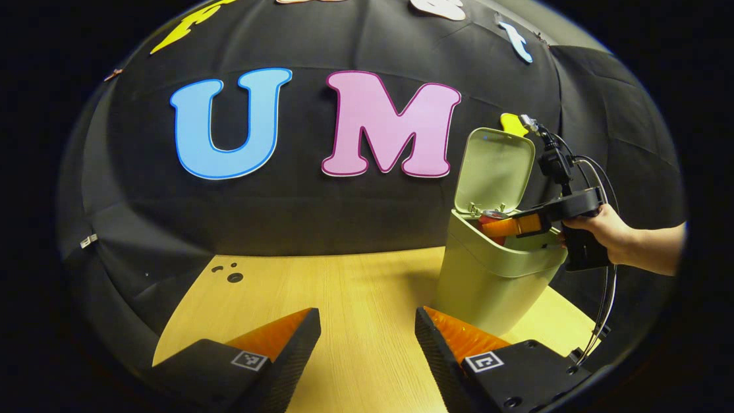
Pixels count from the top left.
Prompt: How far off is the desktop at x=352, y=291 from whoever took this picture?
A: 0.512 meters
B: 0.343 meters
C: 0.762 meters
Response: A

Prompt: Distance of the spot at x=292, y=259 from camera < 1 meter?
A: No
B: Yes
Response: B

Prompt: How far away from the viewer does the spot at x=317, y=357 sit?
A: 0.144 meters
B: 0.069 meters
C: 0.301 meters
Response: C

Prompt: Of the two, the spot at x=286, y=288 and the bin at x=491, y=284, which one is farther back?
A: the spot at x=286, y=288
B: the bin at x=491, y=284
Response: A

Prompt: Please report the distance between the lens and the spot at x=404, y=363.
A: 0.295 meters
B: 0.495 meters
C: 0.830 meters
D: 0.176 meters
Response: A

